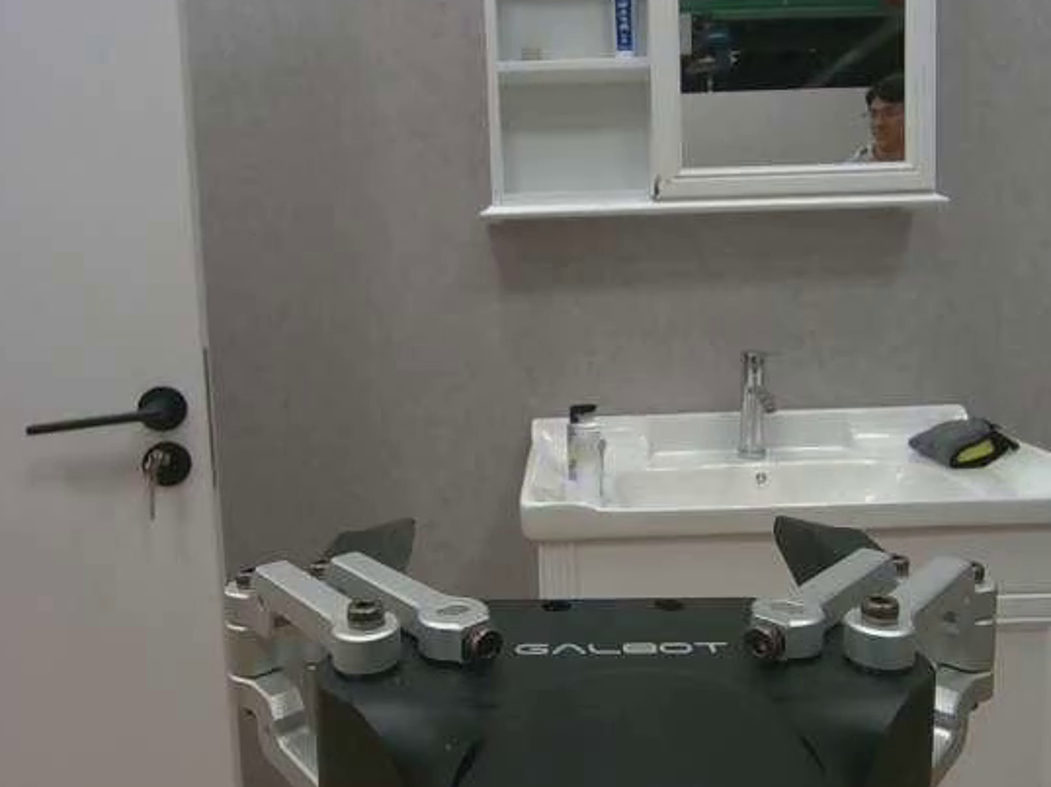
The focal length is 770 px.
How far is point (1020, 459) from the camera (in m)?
1.188
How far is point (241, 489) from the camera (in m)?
1.465
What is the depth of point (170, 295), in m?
0.867
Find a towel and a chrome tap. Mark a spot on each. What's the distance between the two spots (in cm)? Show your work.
Towel: at (962, 444), depth ≈ 123.1 cm
Chrome tap: at (758, 401), depth ≈ 134.4 cm
Gap in the image plane ≈ 30.5 cm
Depth gap = 134.4 - 123.1 = 11.3 cm
Straight-line distance = √(gap in the image plane² + depth gap²) = √(30.5² + 11.3²) = 32.5 cm
